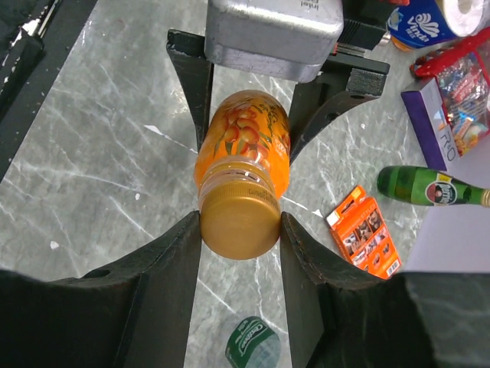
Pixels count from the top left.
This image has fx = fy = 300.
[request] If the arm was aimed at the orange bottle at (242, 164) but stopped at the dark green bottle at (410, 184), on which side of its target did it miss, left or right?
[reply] right
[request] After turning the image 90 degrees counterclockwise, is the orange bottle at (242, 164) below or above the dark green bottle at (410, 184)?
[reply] below
